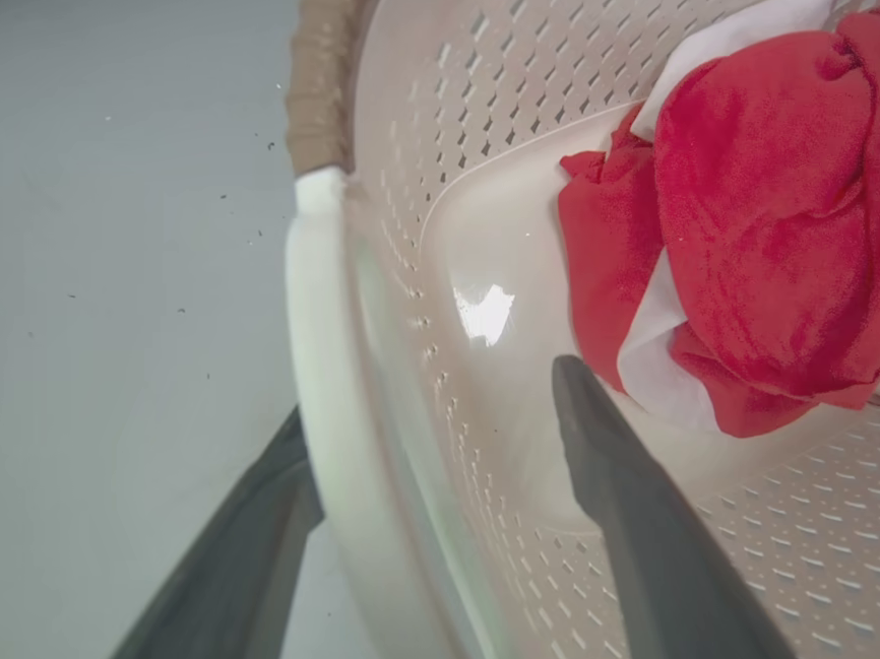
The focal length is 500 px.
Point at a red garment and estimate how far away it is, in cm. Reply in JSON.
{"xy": [823, 195], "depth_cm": 18.3}
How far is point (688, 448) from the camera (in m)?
0.256
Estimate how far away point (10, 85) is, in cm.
23.6
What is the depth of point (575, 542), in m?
0.230
